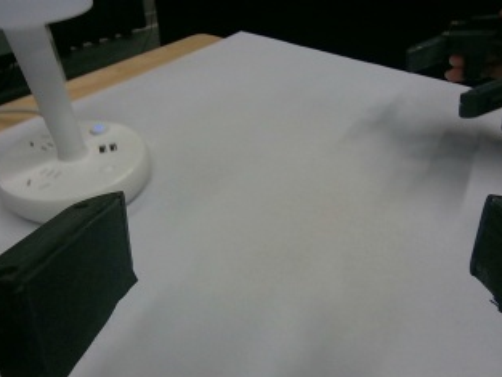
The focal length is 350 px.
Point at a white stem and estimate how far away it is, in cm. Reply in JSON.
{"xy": [28, 39], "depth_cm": 22.0}
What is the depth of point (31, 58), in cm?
22.8
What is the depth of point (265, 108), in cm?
43.5
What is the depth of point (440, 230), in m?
0.290
